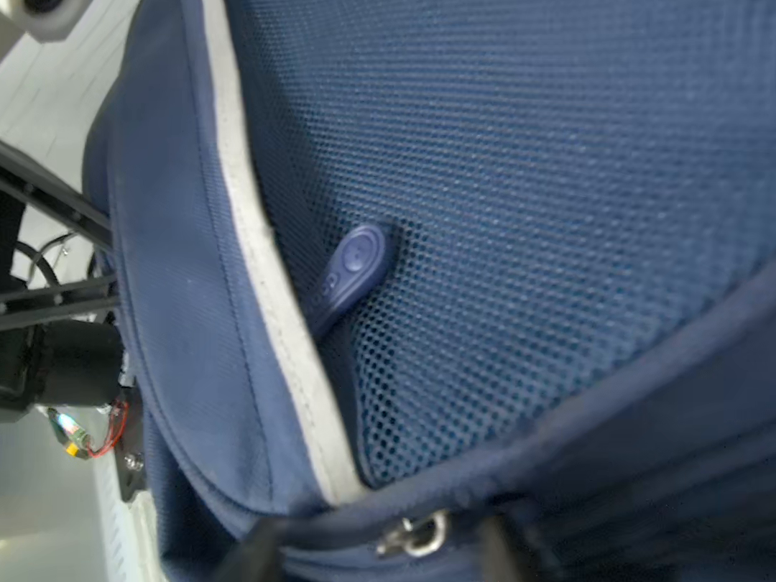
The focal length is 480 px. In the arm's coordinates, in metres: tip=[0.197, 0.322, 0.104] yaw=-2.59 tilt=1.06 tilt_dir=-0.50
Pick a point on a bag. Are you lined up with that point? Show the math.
Bag: pixel (535, 57)
Spot straight below the gripper: (363, 543)
Offset right in the picture ≈ 0.050 m
Offset up in the picture ≈ 0.076 m
Picture right, in the arm's axes = (cos(yaw), sin(yaw)) = (cos(-2.59), sin(-2.59)) = (-0.852, -0.524)
Picture up, in the arm's axes = (-sin(yaw), cos(yaw)) = (0.524, -0.852)
Move = offset right · picture right + offset up · picture up = 0.050 · (-0.852, -0.524) + 0.076 · (0.524, -0.852) = (-0.003, -0.091) m
New position = tip + move = (0.197, 0.322) + (-0.003, -0.091) = (0.194, 0.231) m
Length of the move = √((-0.003)² + (-0.091)²) = 0.091 m
Lined up (within 0.02 m)? 0.091 ≥ 0.02, so no
